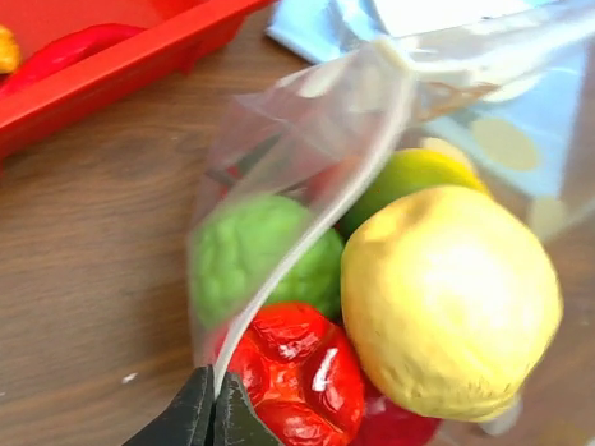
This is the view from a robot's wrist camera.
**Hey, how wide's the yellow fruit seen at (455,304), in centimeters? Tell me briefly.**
Roughly 7.6 cm.

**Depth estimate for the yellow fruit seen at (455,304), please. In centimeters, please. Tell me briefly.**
Around 15.9 cm.

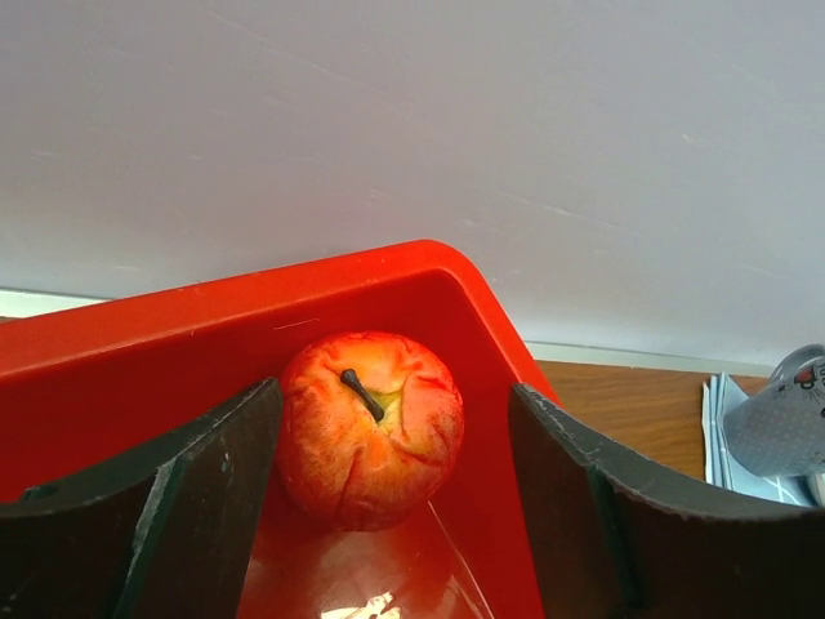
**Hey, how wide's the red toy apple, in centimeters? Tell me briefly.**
Roughly 5.6 cm.

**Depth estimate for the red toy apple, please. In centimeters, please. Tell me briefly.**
Around 14.9 cm.

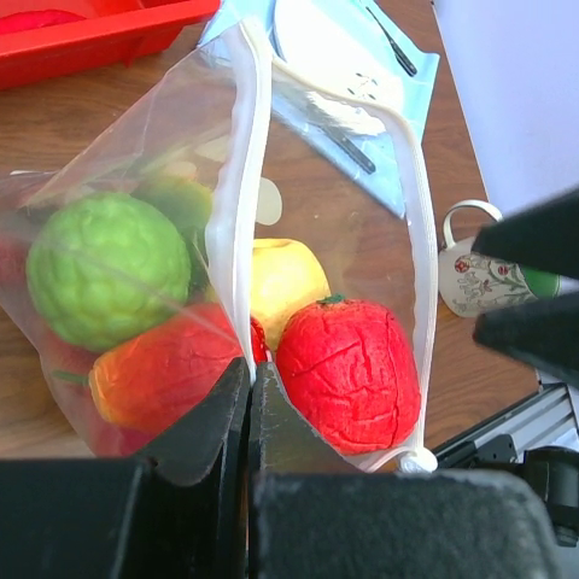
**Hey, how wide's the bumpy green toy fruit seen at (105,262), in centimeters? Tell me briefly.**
Roughly 7.4 cm.

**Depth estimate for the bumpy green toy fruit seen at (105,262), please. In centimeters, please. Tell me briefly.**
Around 20.1 cm.

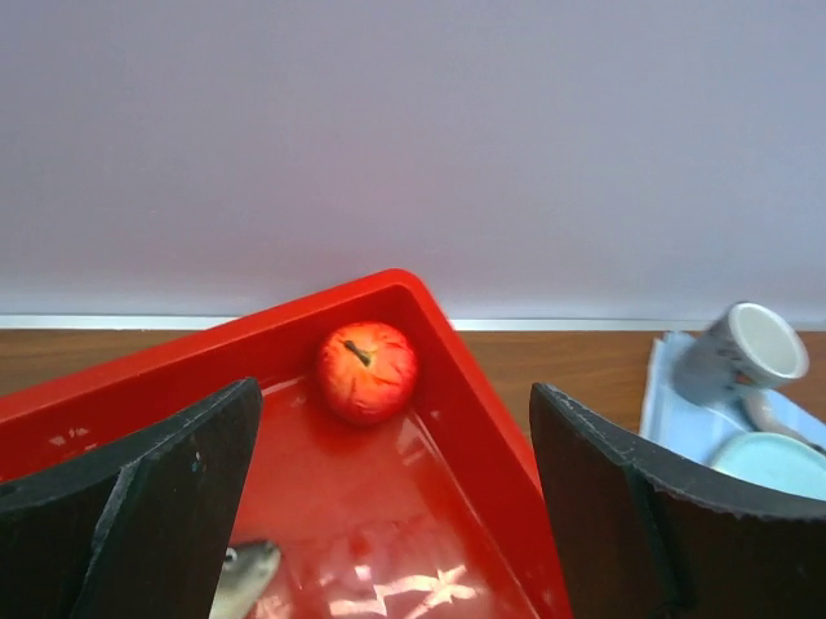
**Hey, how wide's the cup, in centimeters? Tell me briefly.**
Roughly 6.8 cm.

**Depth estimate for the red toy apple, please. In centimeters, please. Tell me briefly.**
Around 31.1 cm.

